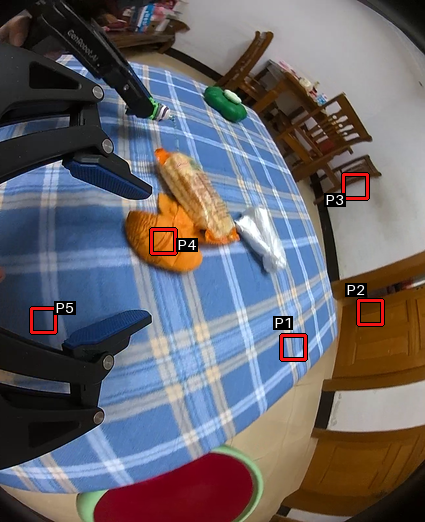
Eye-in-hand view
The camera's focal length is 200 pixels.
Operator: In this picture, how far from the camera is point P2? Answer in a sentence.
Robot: Point P2 has a depth from the camera of 138.6 cm.
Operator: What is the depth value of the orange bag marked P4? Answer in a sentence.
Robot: The orange bag marked P4 is at a depth of 13.3 cm.
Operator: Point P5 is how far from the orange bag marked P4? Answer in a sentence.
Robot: The estimated distance from point P5 to the orange bag marked P4 is 9.6 cm.
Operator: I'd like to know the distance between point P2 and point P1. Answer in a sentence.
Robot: The straight-line distance between point P2 and point P1 is 197.0 cm.
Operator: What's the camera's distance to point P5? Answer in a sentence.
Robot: Point P5 has a depth from the camera of 9.1 cm.
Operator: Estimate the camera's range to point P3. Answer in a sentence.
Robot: Relative to the camera, point P3 sits at a depth of 162.5 cm.
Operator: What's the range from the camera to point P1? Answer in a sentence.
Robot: From where the picture was taken, point P1 is about 21.2 cm away.
